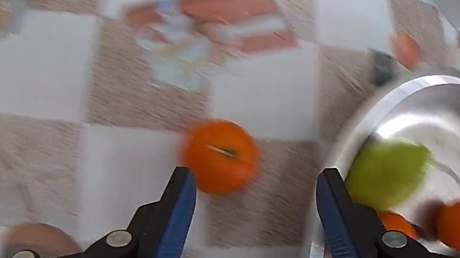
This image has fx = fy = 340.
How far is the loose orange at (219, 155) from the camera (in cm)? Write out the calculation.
Physical size ≈ 3.6 cm
Opposite edges: (201, 123), (239, 190)
Size in pixels = √((239 - 201)² + (190 - 123)²) = 77 px
Distance = focal length × physical size / size in pixels = 340 × 3.6 / 77 = 15.9 cm
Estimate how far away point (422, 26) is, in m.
0.25
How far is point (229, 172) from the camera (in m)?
0.15
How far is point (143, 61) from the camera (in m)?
0.17
